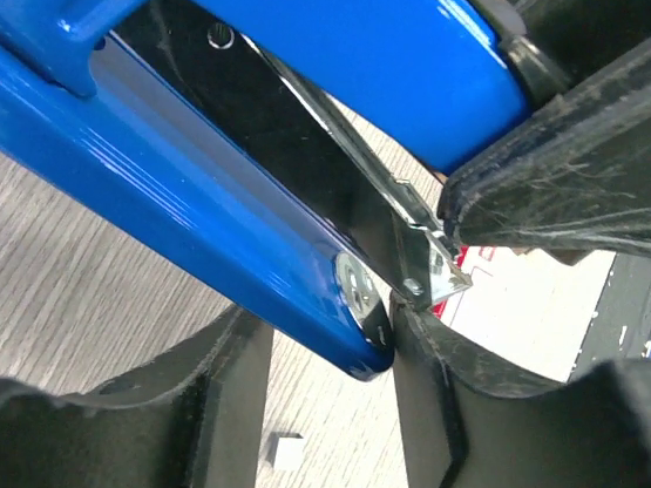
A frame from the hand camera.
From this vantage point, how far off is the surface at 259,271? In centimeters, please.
8.4 cm.
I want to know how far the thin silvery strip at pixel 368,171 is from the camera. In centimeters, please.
9.3 cm.
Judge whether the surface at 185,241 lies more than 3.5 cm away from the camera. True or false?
True.
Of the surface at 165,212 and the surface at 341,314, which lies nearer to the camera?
The surface at 165,212.
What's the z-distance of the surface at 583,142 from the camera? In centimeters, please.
6.5 cm.
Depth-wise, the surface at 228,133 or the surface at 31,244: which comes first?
The surface at 228,133.
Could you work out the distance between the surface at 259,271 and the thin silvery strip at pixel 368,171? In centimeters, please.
3.0 cm.
